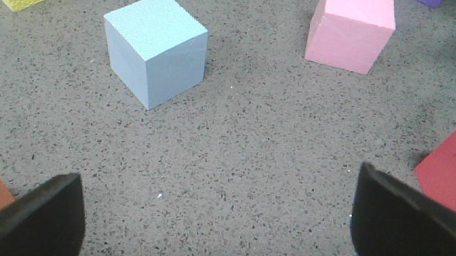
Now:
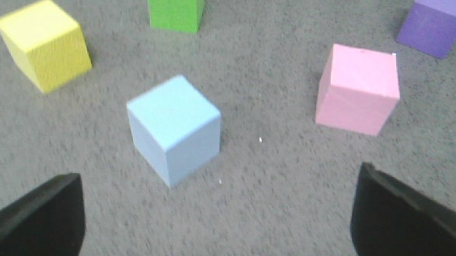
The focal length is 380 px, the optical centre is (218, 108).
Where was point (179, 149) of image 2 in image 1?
[161, 64]
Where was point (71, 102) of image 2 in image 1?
[43, 22]
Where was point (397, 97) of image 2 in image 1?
[392, 29]
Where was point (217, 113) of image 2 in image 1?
[205, 31]
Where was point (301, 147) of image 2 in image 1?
[288, 80]
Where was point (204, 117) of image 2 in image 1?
[190, 33]
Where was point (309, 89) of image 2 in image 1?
[300, 27]
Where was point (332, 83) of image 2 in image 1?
[327, 11]
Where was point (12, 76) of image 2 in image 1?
out of view
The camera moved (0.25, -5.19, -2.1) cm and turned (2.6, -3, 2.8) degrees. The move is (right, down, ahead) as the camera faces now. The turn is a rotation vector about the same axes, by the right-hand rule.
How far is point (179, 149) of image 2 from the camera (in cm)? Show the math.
In image 1: (161, 64)
Lens distortion: small
Without the rotation = (161, 64) rotated by (-2.6, 3, -2.8) degrees = (180, 84)
Disparity in y = 84 - 149 = -65 px
Pixels from centre = 84 - 108 = -24 px
Depth = (focal length · move down - pixels from centre · move ahead) / disparity = (380 · (-5.19) - (-24) · (-2.1)) / (-65) = (-1972.2 - 50.4) / (-65) = -2022.6 / (-65) = 31.1 cm
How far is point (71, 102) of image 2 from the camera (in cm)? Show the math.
In image 1: (43, 22)
Lens distortion: small
Without the rotation = (43, 22) rotated by (-2.6, 3, -2.8) degrees = (65, 50)
Disparity in y = 50 - 102 = -52 px
Pixels from centre = 50 - 108 = -58 px
Depth = (focal length · move down - pixels from centre · move ahead) / disparity = (380 · (-5.19) - (-58) · (-2.1)) / (-52) = (-1972.2 - 121.8) / (-52) = -2094 / (-52) = 40.3 cm
